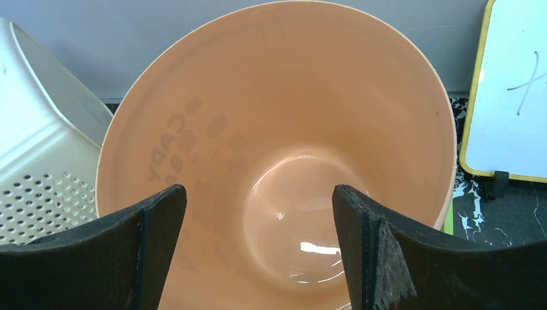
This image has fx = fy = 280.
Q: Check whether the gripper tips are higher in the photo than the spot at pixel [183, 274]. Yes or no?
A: Yes.
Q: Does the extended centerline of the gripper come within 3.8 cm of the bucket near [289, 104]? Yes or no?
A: No.
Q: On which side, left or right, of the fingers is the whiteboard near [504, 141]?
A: right
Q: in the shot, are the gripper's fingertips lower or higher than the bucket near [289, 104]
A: Lower.
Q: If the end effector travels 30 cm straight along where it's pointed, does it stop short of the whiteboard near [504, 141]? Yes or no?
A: No.
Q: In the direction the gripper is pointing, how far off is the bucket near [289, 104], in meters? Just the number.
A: 0.172
